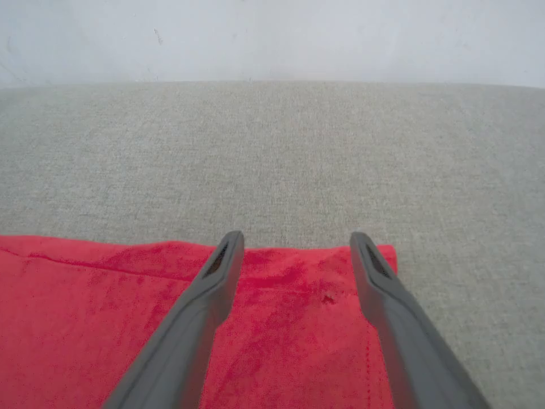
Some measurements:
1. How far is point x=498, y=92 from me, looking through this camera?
That's 28.9 cm.
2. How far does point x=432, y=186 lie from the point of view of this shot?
Depth: 19.0 cm.
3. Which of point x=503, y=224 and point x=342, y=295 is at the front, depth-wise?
It's point x=342, y=295.
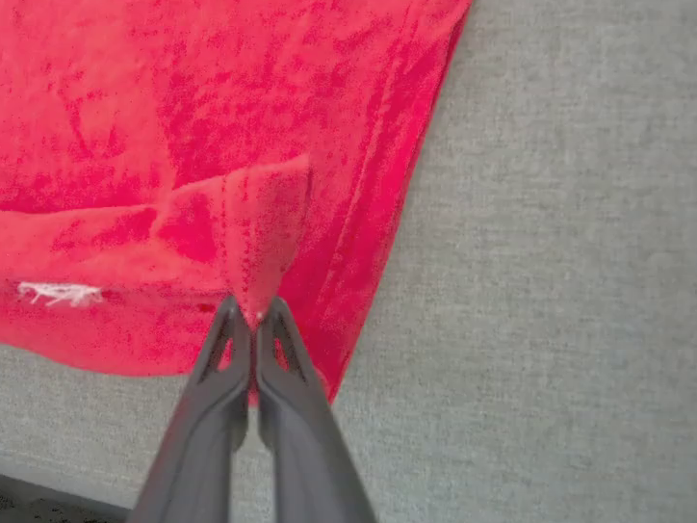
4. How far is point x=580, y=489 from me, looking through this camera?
That's 15.9 cm.
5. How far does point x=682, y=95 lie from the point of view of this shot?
Depth: 15.6 cm.
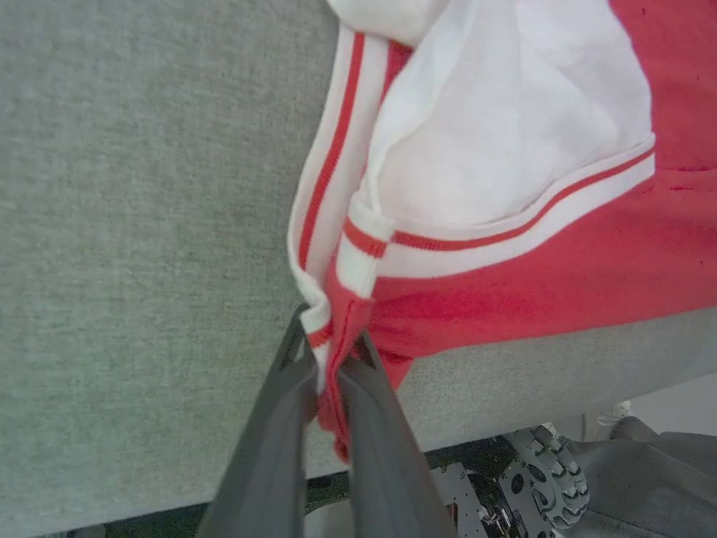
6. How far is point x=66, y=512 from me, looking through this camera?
That's 9.5 cm.
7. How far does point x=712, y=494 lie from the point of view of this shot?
Depth: 48.2 cm.
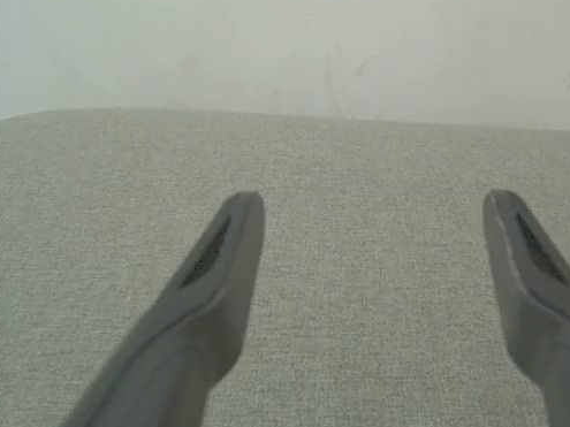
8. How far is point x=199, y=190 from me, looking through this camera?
That's 37.5 cm.
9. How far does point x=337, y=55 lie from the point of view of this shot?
Depth: 59.2 cm.
